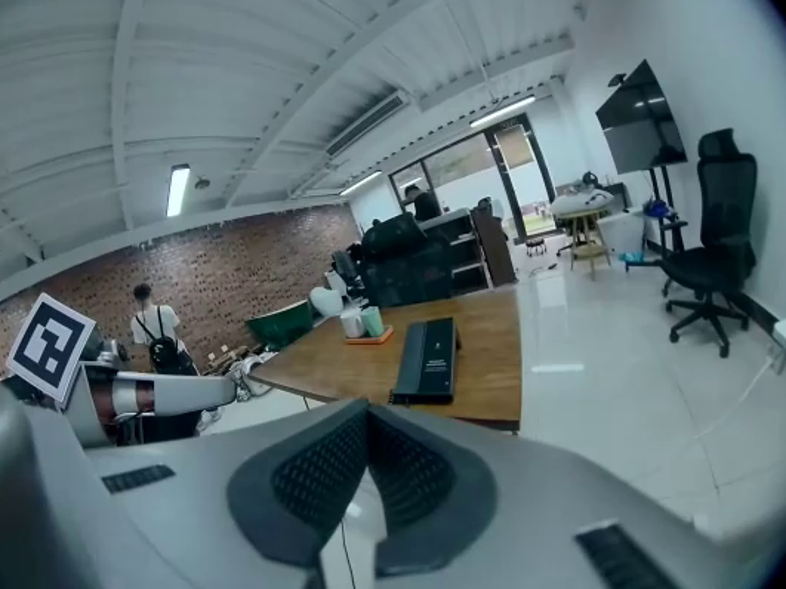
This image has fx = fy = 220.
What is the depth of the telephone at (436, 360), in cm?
46.0
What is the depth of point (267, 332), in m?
3.330
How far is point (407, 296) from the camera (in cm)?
102.7
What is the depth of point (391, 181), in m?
4.840
